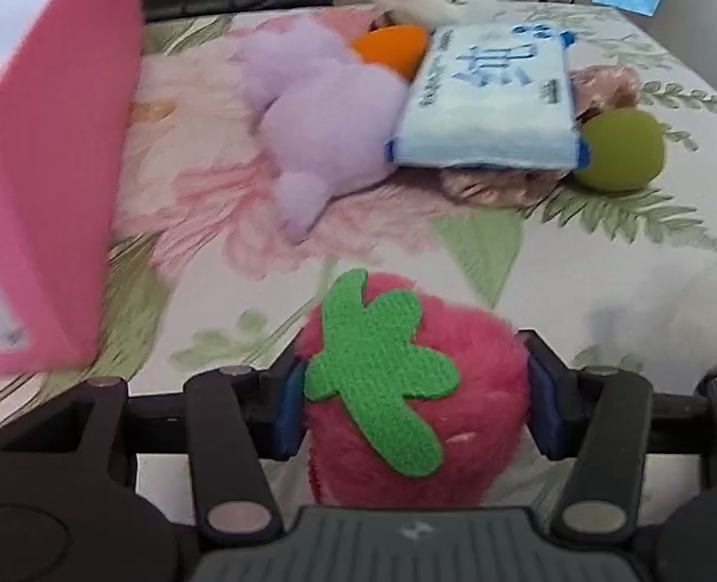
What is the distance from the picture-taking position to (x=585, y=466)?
0.239ft

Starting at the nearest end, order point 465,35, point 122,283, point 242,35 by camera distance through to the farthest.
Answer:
point 122,283 < point 465,35 < point 242,35

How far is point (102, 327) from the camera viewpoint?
217 millimetres

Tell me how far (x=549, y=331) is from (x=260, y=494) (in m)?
0.169

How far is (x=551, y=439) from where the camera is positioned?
0.106 m

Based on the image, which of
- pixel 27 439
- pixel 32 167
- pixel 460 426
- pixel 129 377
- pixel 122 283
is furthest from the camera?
pixel 122 283

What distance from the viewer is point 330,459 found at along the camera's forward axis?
120 millimetres

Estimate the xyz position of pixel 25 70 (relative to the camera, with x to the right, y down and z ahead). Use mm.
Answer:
(-99, -60, 148)

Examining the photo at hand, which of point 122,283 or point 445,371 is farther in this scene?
point 122,283

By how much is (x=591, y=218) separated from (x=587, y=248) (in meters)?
0.021

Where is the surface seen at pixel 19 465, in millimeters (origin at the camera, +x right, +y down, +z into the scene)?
(-45, 25, 70)

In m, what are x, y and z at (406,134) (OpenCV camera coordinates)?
(0.020, -0.065, 0.245)

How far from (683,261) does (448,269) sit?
10.7cm

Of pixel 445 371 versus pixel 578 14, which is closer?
pixel 445 371

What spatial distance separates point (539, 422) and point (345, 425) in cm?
3.8

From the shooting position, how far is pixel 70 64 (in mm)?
195

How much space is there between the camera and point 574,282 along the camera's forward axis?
0.234 metres

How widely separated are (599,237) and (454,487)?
0.565 feet

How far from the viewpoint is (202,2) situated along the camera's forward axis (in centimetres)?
76.7

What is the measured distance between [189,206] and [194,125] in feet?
0.217

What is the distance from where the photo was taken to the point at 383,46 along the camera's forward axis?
0.958 ft

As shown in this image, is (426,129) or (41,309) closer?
(41,309)

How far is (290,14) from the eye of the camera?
41.0cm
